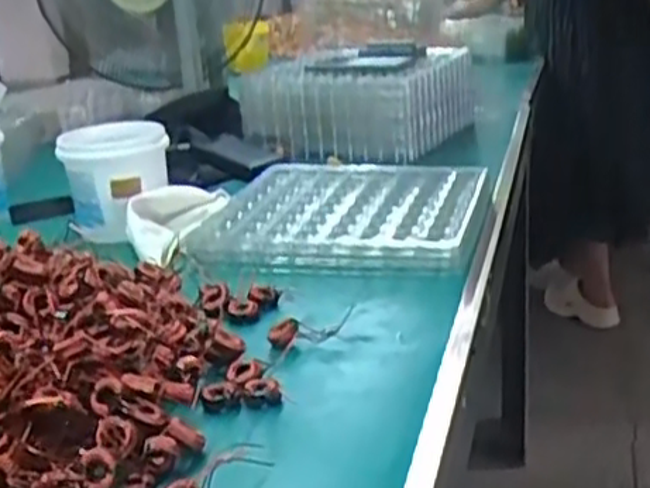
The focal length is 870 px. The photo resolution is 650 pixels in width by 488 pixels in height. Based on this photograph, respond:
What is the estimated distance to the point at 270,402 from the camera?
2.029 feet

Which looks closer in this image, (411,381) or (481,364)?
(411,381)

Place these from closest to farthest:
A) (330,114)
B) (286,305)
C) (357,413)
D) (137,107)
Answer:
(357,413)
(286,305)
(330,114)
(137,107)

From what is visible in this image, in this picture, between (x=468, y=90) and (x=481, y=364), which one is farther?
(x=481, y=364)

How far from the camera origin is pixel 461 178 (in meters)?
1.012

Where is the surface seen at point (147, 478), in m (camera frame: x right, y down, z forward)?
(-0.107, 0.142, 0.531)

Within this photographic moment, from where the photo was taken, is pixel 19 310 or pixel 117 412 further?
pixel 19 310

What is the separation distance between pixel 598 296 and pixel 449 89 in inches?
45.52

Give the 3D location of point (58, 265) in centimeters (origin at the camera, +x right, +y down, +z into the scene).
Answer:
(-21.3, 1.7, 70.6)

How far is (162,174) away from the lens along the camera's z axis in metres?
0.990

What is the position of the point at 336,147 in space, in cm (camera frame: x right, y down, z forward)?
(1.6, -13.5, 121.5)

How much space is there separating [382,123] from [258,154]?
0.180 metres

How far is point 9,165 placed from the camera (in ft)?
4.764

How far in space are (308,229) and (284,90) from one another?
0.390m

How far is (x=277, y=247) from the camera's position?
0.871 metres

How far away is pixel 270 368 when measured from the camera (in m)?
0.677

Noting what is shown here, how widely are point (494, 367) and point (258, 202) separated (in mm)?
709

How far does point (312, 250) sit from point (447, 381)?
23.9cm

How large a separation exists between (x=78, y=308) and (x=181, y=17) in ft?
2.794

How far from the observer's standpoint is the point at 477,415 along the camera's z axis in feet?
5.175

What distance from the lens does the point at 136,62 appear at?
1.638m

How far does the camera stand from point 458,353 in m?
0.680

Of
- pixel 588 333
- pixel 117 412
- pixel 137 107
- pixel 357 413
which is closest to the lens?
pixel 117 412
